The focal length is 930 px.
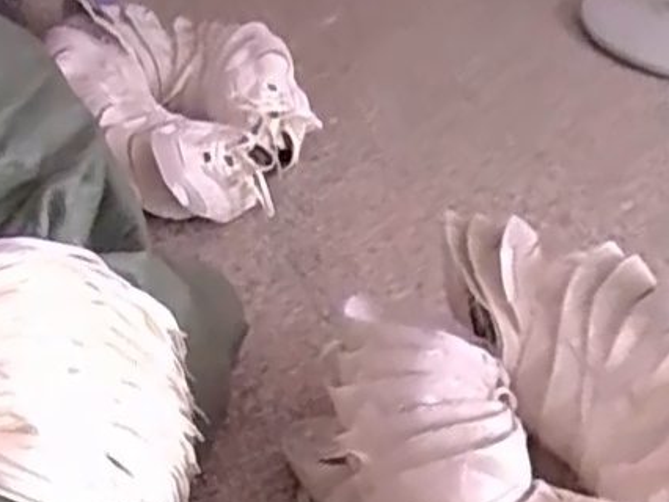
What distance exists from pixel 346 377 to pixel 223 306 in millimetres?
252

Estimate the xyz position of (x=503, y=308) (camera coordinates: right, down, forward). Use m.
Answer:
(0.150, 0.053, 0.878)

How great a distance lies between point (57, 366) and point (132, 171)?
1.826ft

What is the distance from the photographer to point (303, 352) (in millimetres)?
1139

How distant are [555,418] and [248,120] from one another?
63.4cm

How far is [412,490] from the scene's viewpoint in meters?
0.74

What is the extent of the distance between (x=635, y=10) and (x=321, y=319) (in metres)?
0.90

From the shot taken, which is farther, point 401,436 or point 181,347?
point 181,347

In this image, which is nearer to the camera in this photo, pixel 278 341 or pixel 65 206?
pixel 65 206

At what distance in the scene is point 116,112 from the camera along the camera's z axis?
1225mm

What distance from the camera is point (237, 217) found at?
1.26 m

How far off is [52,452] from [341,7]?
50.34 inches

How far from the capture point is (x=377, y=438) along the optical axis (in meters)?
0.78

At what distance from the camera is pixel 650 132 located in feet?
4.96

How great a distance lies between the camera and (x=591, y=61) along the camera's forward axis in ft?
5.42

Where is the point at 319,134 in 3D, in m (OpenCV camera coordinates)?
(-0.025, -0.173, 1.419)

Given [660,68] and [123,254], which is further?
[660,68]

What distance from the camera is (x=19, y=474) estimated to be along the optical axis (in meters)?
0.62

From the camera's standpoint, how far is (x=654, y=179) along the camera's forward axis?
1430 millimetres

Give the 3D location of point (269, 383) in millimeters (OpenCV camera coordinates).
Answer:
(-77, 157, 1098)

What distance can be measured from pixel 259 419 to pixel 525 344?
328 millimetres

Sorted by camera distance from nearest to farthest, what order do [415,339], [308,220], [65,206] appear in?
[65,206], [415,339], [308,220]

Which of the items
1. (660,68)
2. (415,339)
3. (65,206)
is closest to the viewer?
(65,206)
